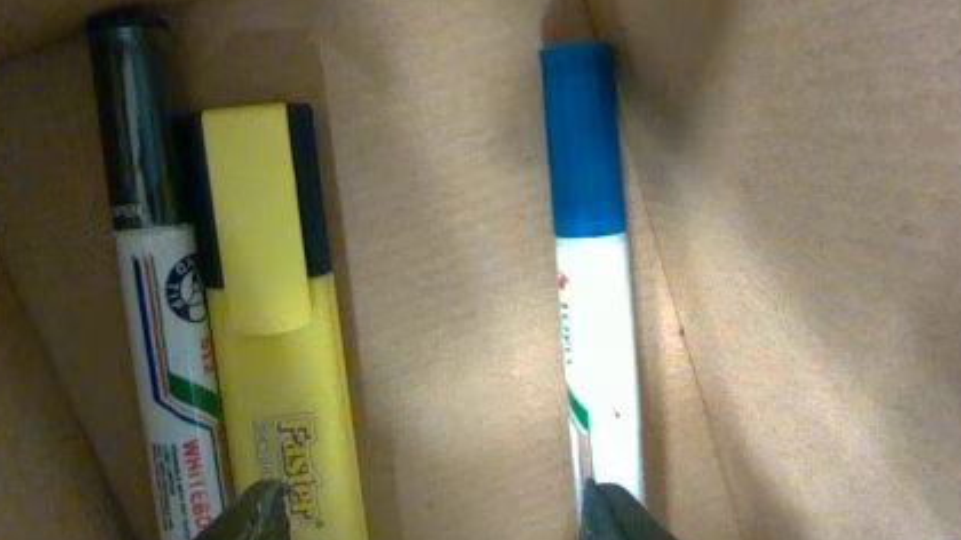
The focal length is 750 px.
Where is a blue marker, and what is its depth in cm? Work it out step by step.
Location: (580, 97)
Edges: (559, 275), (627, 270)
Size in pixels = √((627 - 559)² + (275 - 270)²) = 68 px
Actual size ≈ 1.4 cm
Distance = focal length · actual size / size in pixels = 750 · 1.4 / 68 = 15.4 cm
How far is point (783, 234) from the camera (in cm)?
11.0
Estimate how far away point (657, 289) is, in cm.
16.5
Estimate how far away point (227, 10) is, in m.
0.147
